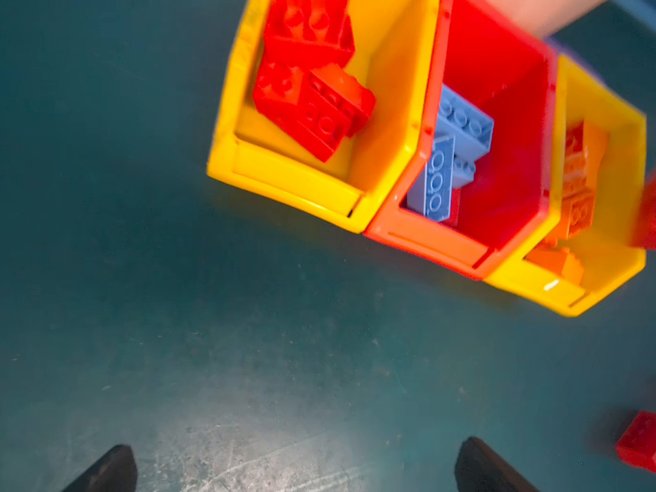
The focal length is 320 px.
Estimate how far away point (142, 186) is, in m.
0.221
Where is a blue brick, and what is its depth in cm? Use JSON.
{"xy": [463, 122], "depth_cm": 26.1}
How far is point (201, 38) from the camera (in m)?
0.246
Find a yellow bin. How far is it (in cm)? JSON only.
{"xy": [258, 159], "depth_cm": 20.6}
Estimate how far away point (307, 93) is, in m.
0.235
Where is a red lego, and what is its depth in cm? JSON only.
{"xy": [653, 436], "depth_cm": 33.4}
